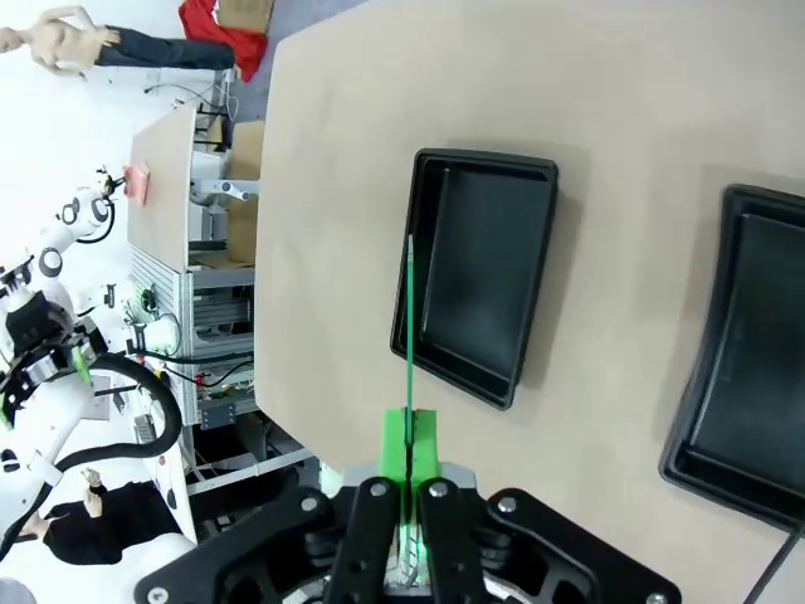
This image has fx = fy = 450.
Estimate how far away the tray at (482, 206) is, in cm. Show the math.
True size ≈ 18.9 cm
Opposite edges: (456, 385), (489, 153)
Apparent size = √((489 − 456)² + (385 − 153)²) = 234 px
Depth = focal length × true size / apparent size = 450 × 18.9 / 234 = 36.3 cm
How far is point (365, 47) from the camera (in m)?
0.452
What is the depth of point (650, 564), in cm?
27.8
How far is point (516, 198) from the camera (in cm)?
34.3
